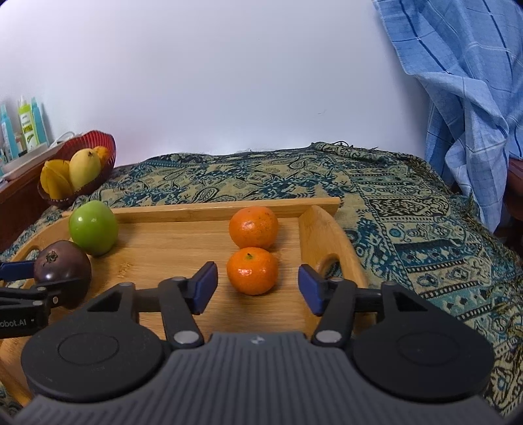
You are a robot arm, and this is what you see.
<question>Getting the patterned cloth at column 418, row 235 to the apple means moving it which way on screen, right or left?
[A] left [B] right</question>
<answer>[A] left</answer>
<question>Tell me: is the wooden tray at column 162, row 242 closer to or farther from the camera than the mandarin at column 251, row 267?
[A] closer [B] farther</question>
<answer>[B] farther</answer>
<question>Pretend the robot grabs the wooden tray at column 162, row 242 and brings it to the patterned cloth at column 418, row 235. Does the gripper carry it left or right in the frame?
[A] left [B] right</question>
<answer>[B] right</answer>
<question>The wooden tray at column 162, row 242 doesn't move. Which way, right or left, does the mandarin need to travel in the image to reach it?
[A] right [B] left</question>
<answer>[B] left</answer>
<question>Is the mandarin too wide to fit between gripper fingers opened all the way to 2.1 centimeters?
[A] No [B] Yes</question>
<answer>[B] Yes</answer>
